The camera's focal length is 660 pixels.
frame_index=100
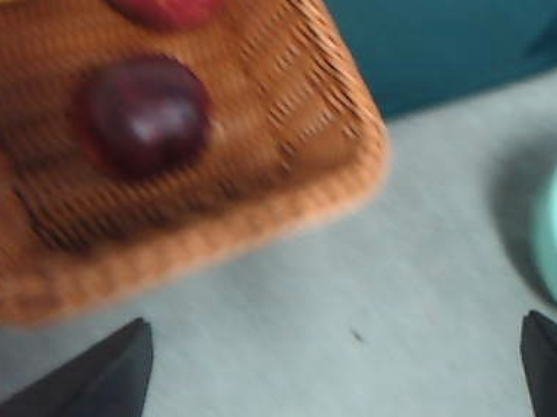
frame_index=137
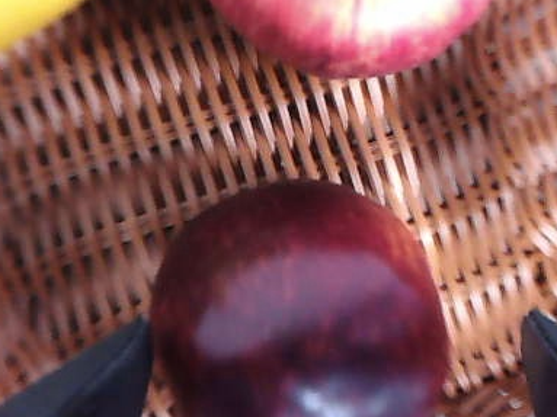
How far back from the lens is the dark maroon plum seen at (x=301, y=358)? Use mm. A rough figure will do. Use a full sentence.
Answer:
The camera sees the dark maroon plum seen at (x=301, y=358) at a depth of 118 millimetres.
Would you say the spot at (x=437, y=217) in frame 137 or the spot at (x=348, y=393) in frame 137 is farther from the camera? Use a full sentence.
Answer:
Ranking the spot at (x=437, y=217) in frame 137 and the spot at (x=348, y=393) in frame 137 by depth, the farther comes out as the spot at (x=437, y=217) in frame 137.
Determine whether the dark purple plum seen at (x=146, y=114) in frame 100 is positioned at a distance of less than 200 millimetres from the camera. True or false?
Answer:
False
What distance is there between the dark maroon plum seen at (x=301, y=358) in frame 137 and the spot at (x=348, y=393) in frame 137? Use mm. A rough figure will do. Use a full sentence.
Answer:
The direct distance between the dark maroon plum seen at (x=301, y=358) in frame 137 and the spot at (x=348, y=393) in frame 137 works out to 11 millimetres.
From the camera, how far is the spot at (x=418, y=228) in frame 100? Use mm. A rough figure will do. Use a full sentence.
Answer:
Along the camera's viewing axis, the spot at (x=418, y=228) in frame 100 is 373 millimetres out.
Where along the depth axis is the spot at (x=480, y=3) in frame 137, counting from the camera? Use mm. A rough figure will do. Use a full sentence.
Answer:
Seen from the camera, the spot at (x=480, y=3) in frame 137 lies at a depth of 121 millimetres.
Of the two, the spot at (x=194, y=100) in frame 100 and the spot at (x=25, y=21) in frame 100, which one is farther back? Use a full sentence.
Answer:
Depth comparison of the spot at (x=194, y=100) in frame 100 and the spot at (x=25, y=21) in frame 100: the farther is the spot at (x=25, y=21) in frame 100.
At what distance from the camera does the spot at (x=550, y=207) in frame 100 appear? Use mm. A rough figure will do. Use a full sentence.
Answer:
The spot at (x=550, y=207) in frame 100 has a depth from the camera of 345 millimetres.
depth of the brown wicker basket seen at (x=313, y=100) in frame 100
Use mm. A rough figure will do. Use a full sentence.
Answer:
The brown wicker basket seen at (x=313, y=100) in frame 100 lies at roughly 335 millimetres from the camera.
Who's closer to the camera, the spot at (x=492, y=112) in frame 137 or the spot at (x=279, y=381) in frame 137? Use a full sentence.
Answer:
Measured from the camera, the closer of the spot at (x=492, y=112) in frame 137 and the spot at (x=279, y=381) in frame 137 is the spot at (x=279, y=381) in frame 137.
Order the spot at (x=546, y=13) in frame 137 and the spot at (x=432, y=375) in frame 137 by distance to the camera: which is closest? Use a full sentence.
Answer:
Of the spot at (x=546, y=13) in frame 137 and the spot at (x=432, y=375) in frame 137, nearest the camera position is the spot at (x=432, y=375) in frame 137.
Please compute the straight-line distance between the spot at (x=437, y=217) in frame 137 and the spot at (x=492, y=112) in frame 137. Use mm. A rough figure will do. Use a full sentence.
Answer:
In the real scene, the spot at (x=437, y=217) in frame 137 and the spot at (x=492, y=112) in frame 137 are separated by 33 millimetres, point to point.
